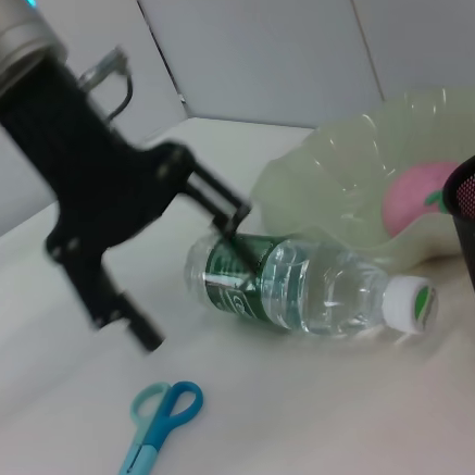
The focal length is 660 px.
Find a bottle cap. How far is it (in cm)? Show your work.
Location: (409, 307)
Endpoints: (410, 276), (410, 333)
Size in pixels = 333 - 276 = 57 px
True size: about 3.2 cm
Distance = focal length * true size / size in pixels = 660 * 3.2 / 57 = 37.1 cm
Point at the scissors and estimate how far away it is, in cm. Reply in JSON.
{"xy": [155, 426], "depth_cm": 42.1}
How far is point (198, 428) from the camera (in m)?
0.41
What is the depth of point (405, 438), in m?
0.34
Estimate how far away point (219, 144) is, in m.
0.83
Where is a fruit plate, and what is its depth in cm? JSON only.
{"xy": [320, 192], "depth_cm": 55.4}
